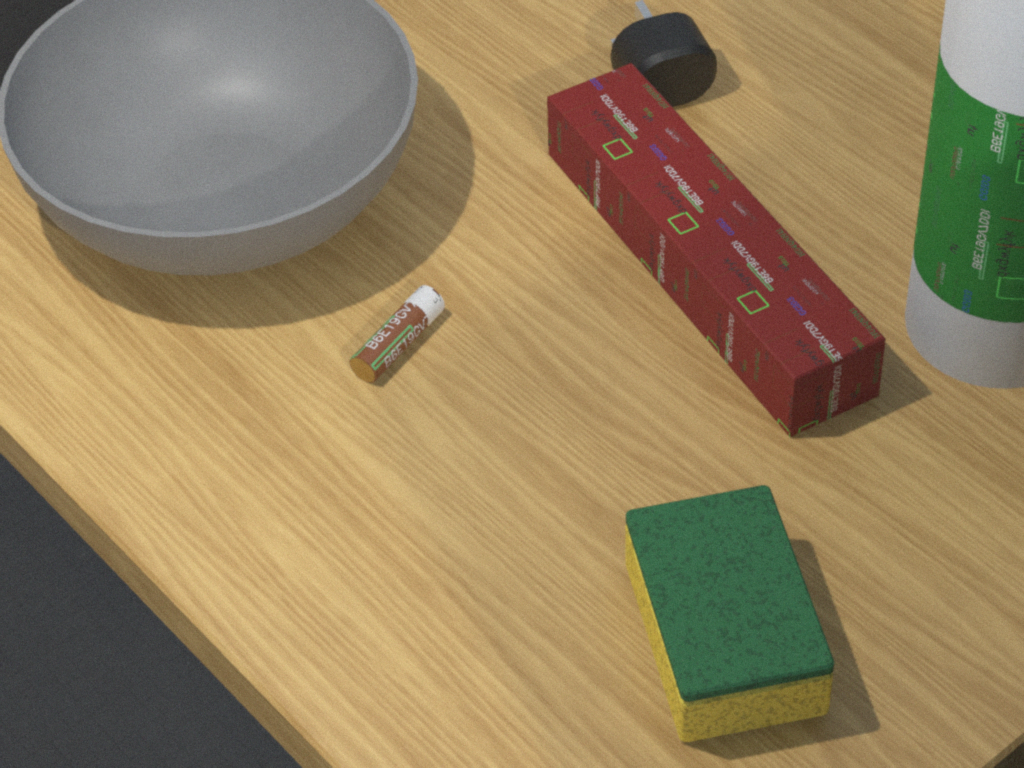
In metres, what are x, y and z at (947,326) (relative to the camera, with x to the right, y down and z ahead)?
(0.179, -0.024, 0.997)

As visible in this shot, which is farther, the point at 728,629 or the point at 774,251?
the point at 774,251

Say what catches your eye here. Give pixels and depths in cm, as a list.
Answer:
- box (715,250): 101.8 cm
- plug (667,54): 110.6 cm

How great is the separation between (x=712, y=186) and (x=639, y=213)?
3.4 centimetres

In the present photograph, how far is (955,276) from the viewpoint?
3.198 ft

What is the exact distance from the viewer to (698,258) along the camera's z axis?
39.95 inches

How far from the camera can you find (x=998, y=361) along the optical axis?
998mm

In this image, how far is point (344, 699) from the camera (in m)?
0.916

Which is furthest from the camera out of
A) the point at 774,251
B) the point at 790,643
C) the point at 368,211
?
the point at 368,211

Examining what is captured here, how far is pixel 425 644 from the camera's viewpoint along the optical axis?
3.056ft

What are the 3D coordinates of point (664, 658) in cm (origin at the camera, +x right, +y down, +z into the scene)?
(5.7, 10.2, 89.8)

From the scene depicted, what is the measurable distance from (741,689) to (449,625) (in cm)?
12.4

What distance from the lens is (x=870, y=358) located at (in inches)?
38.82

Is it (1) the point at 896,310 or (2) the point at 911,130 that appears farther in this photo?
(2) the point at 911,130

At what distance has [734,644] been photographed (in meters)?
0.887

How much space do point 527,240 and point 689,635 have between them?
25.1 cm

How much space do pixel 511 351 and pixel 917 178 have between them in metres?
0.210

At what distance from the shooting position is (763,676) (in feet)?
2.876
